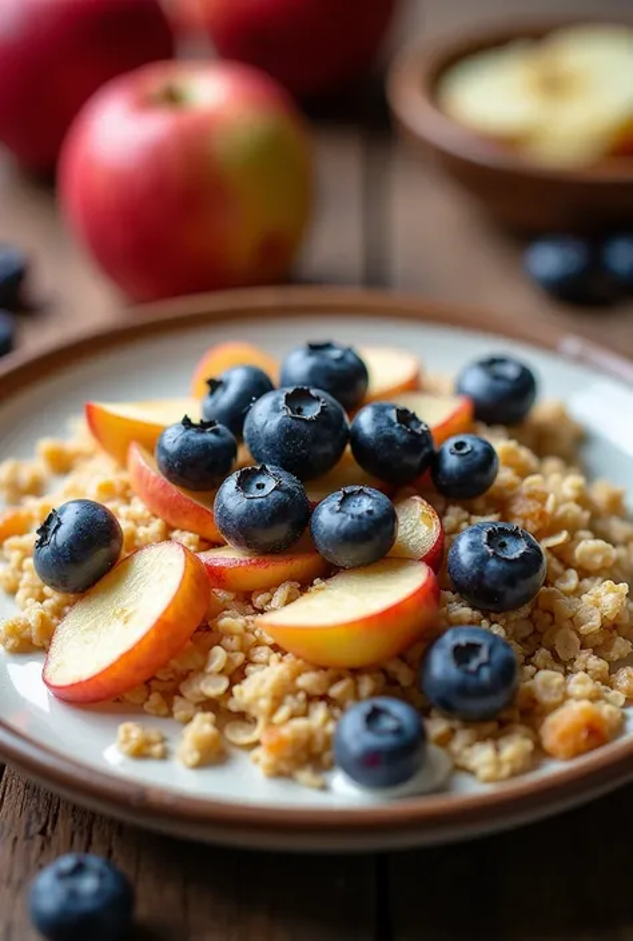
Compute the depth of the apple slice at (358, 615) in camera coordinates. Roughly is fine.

~31 centimeters.

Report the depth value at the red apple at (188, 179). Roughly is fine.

~46 centimeters.

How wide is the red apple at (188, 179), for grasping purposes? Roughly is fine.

~6 centimeters.

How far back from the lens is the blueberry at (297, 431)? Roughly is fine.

~33 centimeters.

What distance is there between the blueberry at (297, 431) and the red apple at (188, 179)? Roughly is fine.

~15 centimeters.

